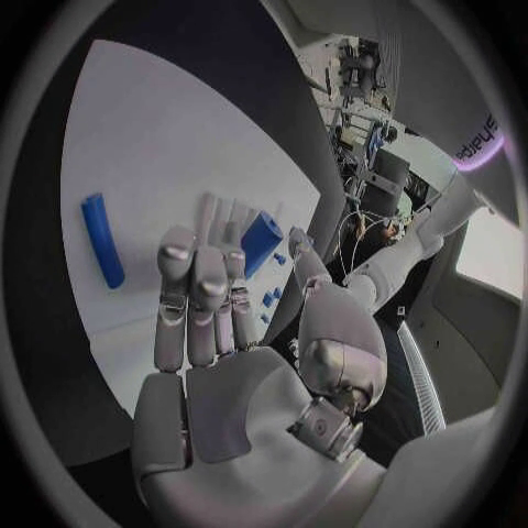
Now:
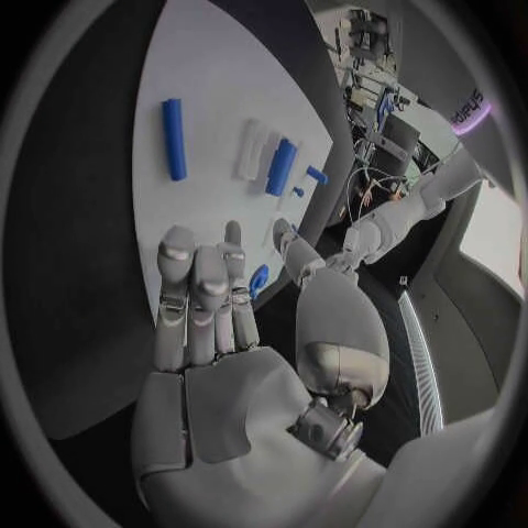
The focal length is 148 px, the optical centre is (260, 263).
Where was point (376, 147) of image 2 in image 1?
[367, 184]
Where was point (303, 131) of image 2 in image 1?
[281, 191]
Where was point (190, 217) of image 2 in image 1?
[142, 315]
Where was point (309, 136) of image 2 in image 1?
[290, 195]
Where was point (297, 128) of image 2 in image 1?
[273, 189]
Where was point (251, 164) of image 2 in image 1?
[211, 247]
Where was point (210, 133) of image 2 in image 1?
[150, 224]
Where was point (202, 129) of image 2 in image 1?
[138, 221]
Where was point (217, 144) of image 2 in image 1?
[161, 235]
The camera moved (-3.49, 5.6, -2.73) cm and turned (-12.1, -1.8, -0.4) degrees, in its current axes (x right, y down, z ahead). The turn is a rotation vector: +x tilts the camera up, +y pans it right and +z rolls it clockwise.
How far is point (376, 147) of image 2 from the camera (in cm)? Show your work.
Match in image 1: (367, 184)
Lens distortion: too large to triangulate
Estimated depth ≈ 87.5 cm
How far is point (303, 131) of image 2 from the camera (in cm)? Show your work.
Match in image 1: (281, 191)
Lens distortion: too large to triangulate
Estimated depth ≈ 20.7 cm
